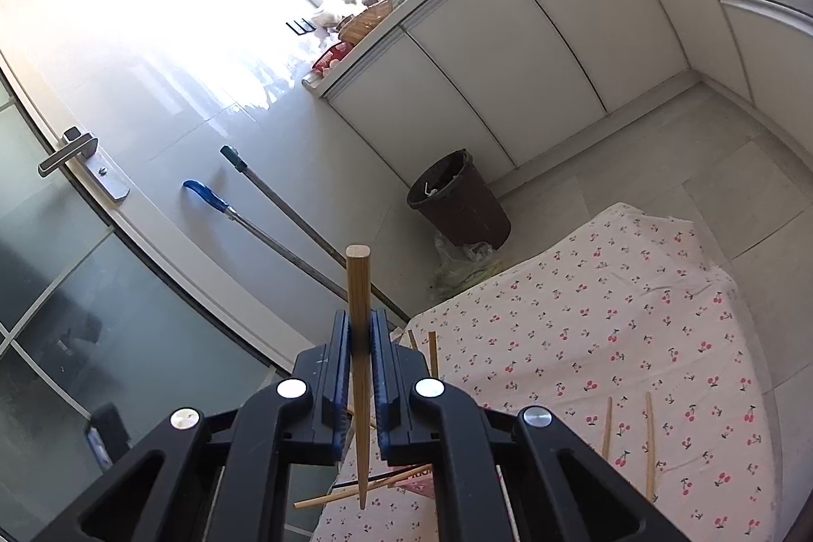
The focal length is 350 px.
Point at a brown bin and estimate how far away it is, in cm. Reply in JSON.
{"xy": [463, 208], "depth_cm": 101.9}
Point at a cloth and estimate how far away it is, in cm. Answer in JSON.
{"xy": [625, 311], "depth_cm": 33.4}
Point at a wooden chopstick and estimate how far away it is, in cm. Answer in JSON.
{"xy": [341, 494], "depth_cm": 27.8}
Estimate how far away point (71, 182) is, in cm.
42.2
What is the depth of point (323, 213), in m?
0.979
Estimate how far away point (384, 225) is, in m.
1.153
